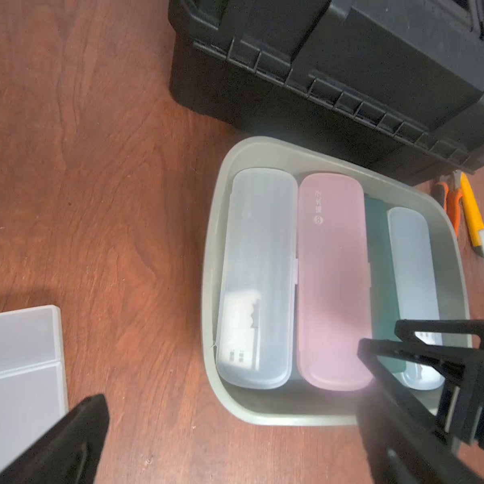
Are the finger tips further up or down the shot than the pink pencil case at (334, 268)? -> Down.
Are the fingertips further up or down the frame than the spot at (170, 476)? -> Up.
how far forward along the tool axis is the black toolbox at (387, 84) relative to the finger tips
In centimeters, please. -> 24.1 cm.
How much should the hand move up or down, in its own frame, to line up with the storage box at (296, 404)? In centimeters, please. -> Down by 14.5 cm.
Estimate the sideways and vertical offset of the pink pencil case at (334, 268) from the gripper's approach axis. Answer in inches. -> Right by 4.3 in, then down by 2.5 in.
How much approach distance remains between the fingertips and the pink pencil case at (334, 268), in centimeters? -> 19.6 cm.
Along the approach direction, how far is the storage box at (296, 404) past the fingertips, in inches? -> 4.0 in.
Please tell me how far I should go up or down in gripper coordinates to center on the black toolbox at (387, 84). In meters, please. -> Up by 0.103 m.
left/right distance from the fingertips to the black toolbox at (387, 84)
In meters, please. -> Right by 0.149 m.
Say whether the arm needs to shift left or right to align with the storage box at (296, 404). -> Right.
